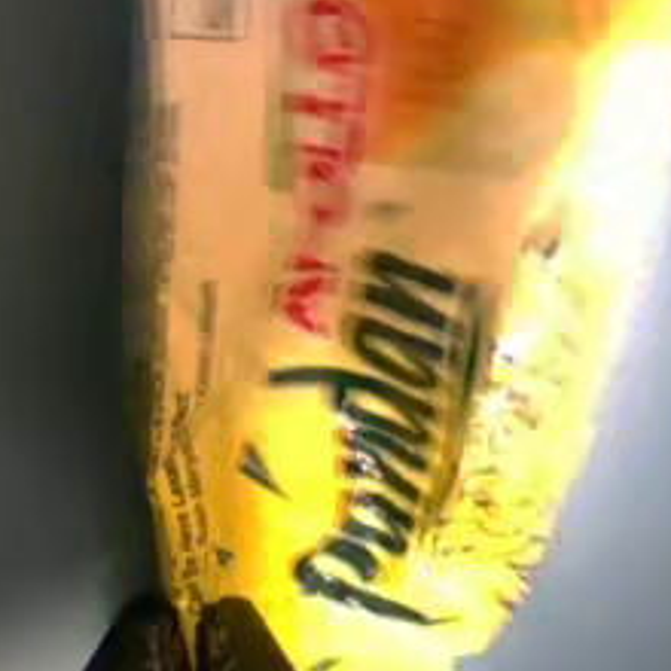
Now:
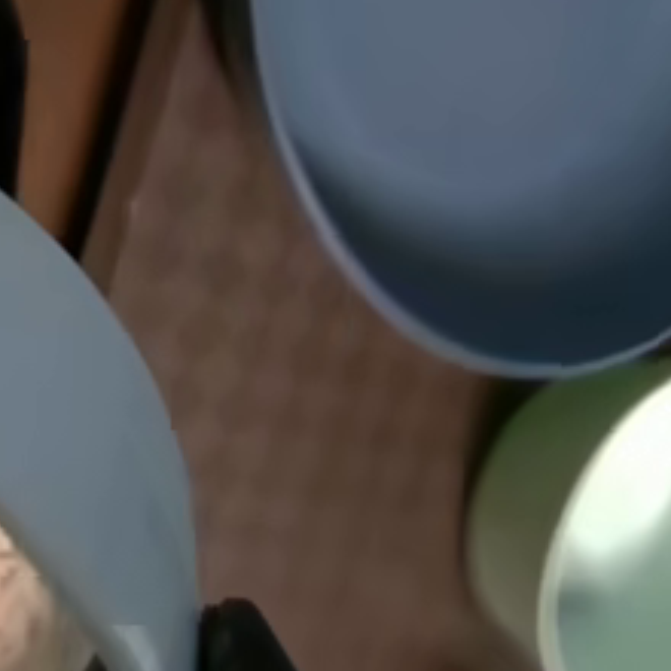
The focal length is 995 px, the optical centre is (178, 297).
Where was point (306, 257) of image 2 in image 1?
out of view
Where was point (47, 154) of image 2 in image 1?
out of view
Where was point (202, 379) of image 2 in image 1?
out of view
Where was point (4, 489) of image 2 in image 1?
moved
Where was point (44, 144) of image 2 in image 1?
out of view
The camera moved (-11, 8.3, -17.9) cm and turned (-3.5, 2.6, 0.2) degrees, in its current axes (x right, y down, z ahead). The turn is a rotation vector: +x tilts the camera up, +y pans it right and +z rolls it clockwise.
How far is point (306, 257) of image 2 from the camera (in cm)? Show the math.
In image 1: out of view, so can't triangulate
Depth by eye ≈ 27.0 cm
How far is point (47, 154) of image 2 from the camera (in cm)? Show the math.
In image 1: out of view, so can't triangulate
Depth by eye ≈ 23.3 cm
